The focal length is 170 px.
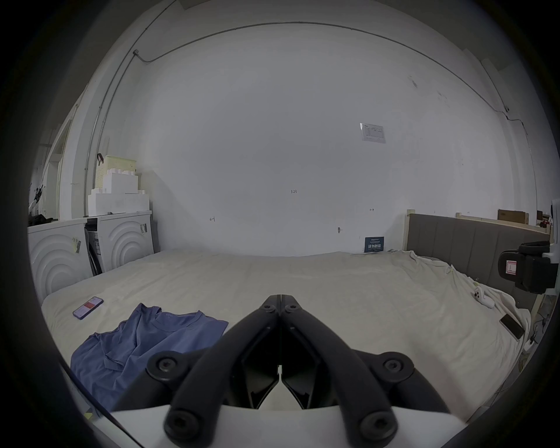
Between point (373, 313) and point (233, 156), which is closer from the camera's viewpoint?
point (373, 313)

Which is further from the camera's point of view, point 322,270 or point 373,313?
point 322,270

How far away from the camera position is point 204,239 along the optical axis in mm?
1253

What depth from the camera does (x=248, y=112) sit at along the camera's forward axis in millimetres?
1119

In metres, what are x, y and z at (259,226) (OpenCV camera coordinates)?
(-0.157, 0.016, 1.213)

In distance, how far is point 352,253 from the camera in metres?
1.105

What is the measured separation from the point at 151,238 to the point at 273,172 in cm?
118.5

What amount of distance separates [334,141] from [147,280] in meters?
1.474

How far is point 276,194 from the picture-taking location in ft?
3.877

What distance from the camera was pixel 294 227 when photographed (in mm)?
1196

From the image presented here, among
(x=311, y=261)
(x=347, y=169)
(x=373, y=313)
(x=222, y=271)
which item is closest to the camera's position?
(x=373, y=313)

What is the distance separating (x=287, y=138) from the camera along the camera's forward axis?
1129 mm

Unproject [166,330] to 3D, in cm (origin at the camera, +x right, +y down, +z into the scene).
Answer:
(-33.1, 30.6, 33.6)

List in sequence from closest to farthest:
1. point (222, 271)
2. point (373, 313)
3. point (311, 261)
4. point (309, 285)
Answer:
point (373, 313) → point (309, 285) → point (222, 271) → point (311, 261)

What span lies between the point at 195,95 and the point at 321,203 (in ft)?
5.051

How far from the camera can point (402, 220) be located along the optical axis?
44.57 inches

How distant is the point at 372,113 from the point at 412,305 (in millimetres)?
1407

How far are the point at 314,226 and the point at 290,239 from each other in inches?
7.66

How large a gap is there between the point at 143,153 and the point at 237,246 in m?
1.404

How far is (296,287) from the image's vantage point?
0.664 meters

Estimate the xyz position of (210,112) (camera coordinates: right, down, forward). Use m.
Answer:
(-0.611, -0.975, 1.133)

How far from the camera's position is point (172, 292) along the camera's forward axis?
21.63 inches
